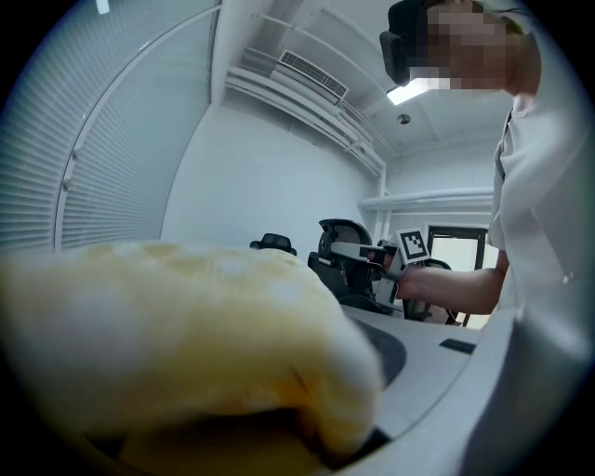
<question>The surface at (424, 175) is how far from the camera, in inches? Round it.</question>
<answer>The depth is 69 inches.</answer>
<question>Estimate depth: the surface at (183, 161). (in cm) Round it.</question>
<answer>It's 113 centimeters away.</answer>
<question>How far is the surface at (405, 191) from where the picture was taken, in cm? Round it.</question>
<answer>Estimated at 205 centimeters.</answer>
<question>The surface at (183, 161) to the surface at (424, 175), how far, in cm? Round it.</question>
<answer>Roughly 338 centimeters in a straight line.</answer>
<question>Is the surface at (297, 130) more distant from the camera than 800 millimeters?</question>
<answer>Yes</answer>
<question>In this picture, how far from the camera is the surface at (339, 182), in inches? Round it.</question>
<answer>I'd say 93 inches.</answer>
